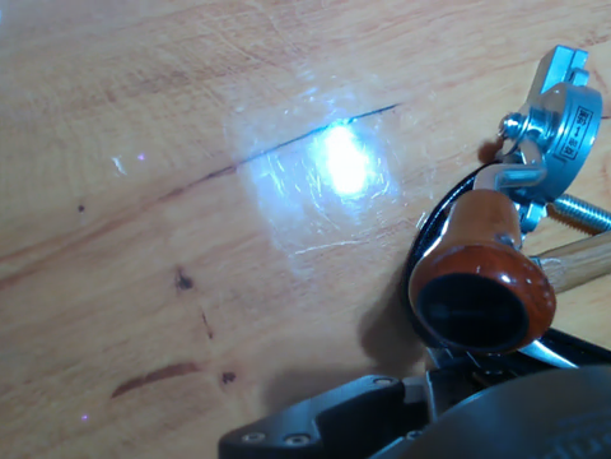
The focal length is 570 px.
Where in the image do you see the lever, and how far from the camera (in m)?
[481,293], 0.182 m

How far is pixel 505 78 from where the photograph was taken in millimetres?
414

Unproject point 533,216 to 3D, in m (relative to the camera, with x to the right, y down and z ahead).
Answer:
(0.148, -0.009, 0.363)

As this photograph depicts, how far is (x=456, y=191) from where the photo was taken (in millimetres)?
407

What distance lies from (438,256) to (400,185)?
0.22 m

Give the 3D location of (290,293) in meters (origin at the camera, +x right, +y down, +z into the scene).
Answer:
(-0.010, 0.046, 0.409)

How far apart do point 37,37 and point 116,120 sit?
0.08 m

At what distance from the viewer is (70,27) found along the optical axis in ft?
1.38

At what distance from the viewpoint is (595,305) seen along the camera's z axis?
1.332 ft

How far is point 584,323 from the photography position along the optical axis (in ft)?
1.33

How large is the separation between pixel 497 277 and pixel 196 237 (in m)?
0.27

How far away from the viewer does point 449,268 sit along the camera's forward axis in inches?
7.35

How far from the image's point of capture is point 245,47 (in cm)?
41.8

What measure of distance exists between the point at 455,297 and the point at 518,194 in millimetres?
207

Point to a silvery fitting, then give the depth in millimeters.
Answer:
(559, 117), 327 millimeters

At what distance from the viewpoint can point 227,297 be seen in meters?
0.41
